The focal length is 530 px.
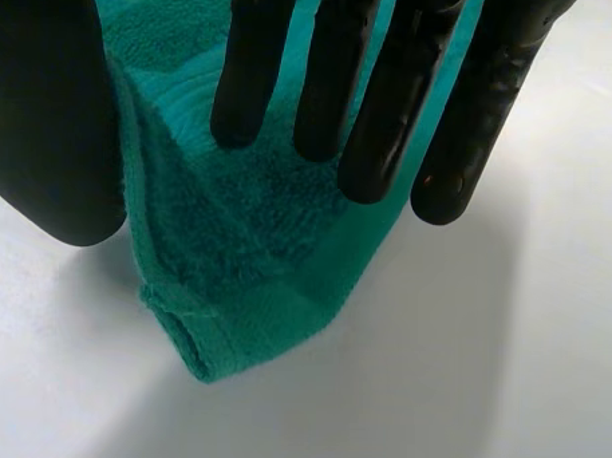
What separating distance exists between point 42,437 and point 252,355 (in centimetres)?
4.4

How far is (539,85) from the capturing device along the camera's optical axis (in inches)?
9.92

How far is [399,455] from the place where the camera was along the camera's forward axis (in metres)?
0.11

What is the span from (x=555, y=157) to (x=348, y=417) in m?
0.14

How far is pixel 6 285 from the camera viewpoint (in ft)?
0.38

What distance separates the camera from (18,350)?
0.345 ft

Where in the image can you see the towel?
[235, 287]

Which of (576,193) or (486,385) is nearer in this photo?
(486,385)

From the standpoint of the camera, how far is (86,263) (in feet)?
0.40

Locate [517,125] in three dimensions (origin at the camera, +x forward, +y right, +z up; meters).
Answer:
(0.217, 0.084, 0.042)

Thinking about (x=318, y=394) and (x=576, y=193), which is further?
(x=576, y=193)

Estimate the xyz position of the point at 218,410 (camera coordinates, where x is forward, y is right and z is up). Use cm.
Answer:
(10.6, -1.8, -3.7)

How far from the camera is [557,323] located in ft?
0.46

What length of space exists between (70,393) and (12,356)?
0.59 inches

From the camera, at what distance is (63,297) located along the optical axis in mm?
116

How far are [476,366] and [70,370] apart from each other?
9.0 centimetres

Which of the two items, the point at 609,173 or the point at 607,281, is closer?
the point at 607,281

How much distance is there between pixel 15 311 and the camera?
0.11m
